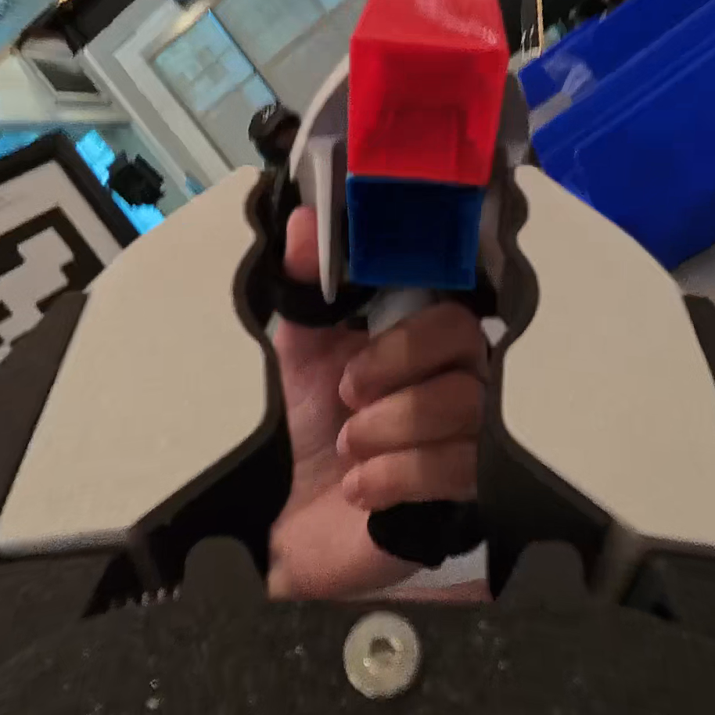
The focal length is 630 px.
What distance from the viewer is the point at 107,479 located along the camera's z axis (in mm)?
72

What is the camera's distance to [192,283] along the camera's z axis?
9.3cm

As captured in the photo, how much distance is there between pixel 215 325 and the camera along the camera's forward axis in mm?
88

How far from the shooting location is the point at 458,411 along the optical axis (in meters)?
0.208

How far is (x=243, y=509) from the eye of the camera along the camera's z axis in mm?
77

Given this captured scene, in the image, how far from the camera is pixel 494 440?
7.4 centimetres

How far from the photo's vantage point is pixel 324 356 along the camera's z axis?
24.4 centimetres

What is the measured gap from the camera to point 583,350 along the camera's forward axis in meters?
0.083

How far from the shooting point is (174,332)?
3.42 inches
